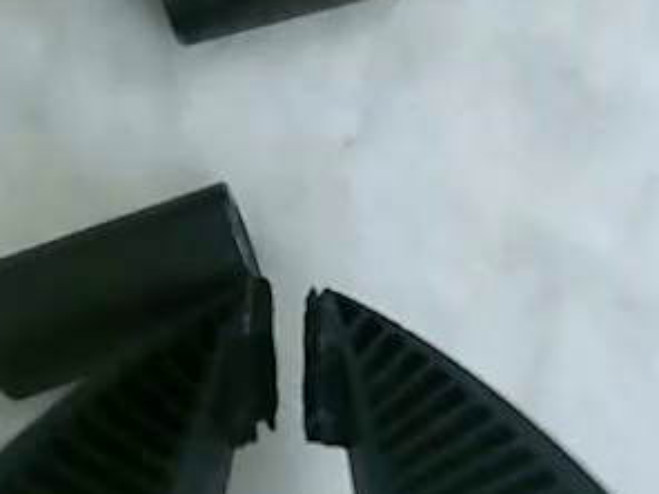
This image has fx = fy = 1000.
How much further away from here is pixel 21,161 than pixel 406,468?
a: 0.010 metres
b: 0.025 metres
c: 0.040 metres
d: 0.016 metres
c
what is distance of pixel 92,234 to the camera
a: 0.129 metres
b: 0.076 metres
a
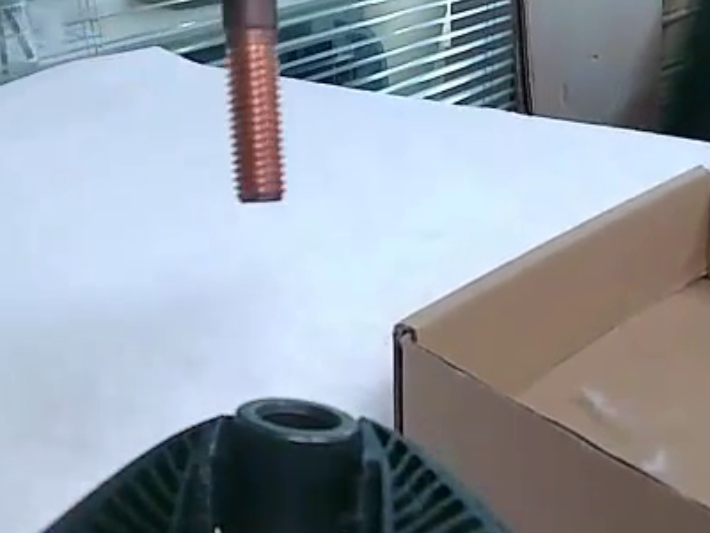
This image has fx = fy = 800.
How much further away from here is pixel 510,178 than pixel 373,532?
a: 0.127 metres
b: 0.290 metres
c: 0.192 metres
b
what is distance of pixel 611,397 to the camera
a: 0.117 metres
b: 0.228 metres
b
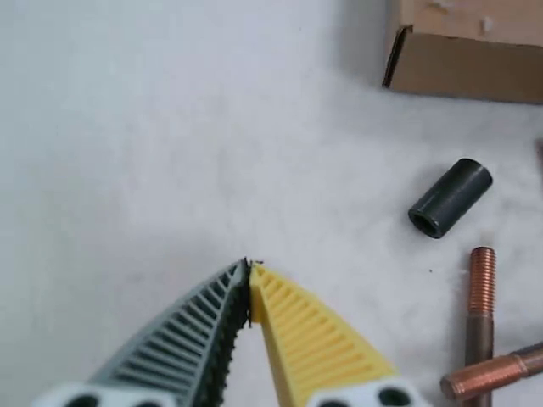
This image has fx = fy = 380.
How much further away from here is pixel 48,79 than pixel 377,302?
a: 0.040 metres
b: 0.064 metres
b
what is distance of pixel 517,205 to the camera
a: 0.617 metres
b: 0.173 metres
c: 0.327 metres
b
